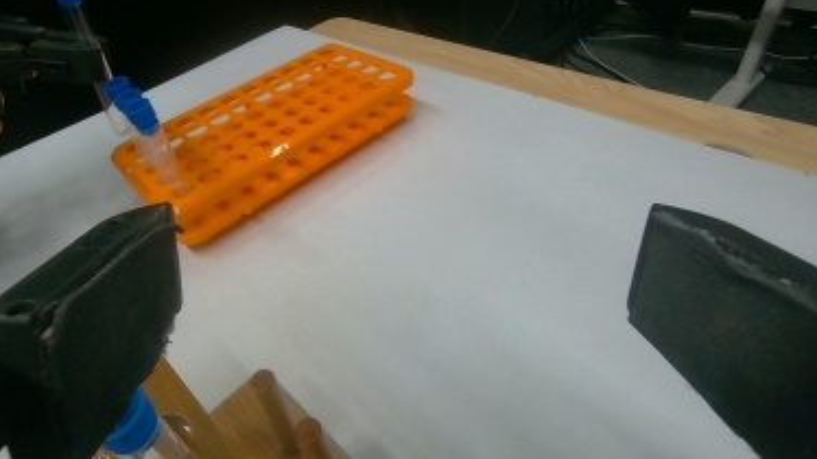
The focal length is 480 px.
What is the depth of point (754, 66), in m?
1.39
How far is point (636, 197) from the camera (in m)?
0.33
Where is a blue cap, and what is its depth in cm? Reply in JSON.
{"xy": [136, 431], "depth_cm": 11.9}
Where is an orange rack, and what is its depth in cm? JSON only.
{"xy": [265, 136], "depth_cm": 37.3}
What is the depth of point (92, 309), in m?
0.06
